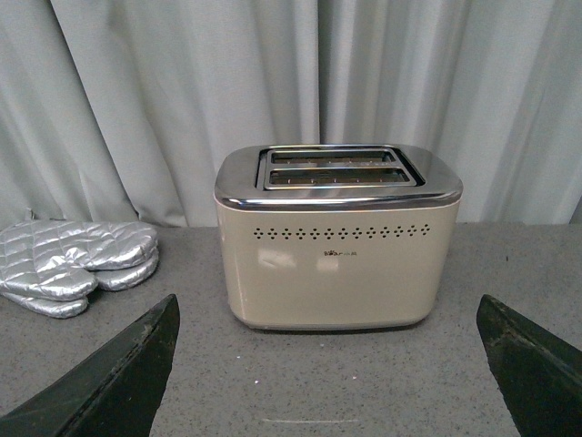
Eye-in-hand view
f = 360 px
The toaster is located 10 inches from the end effector's fingertips.
